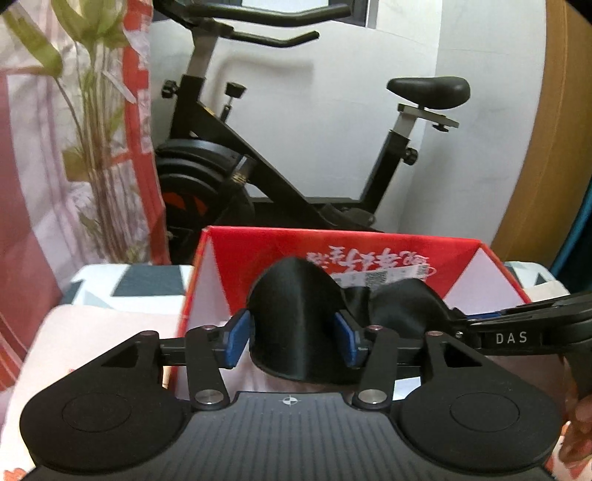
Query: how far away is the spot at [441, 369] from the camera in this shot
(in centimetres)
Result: 6.3 centimeters
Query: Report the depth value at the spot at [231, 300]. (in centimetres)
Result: 27.7 centimeters
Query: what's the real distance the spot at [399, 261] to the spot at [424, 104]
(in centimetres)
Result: 58.1 centimeters
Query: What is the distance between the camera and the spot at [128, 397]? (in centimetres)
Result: 5.2 centimeters
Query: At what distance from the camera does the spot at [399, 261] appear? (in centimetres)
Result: 26.7 centimeters
